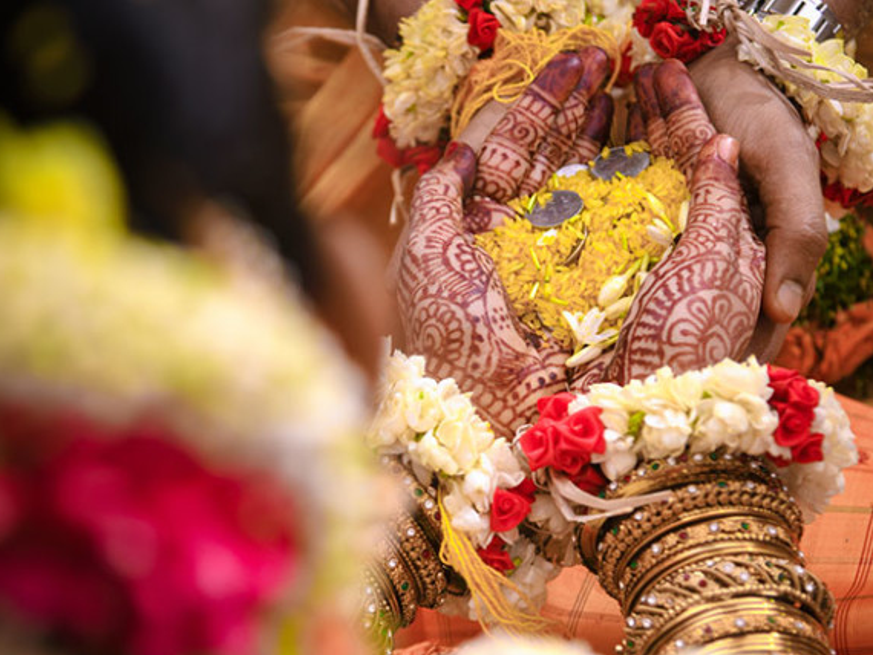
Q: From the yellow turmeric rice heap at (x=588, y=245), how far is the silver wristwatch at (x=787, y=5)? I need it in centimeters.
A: 16
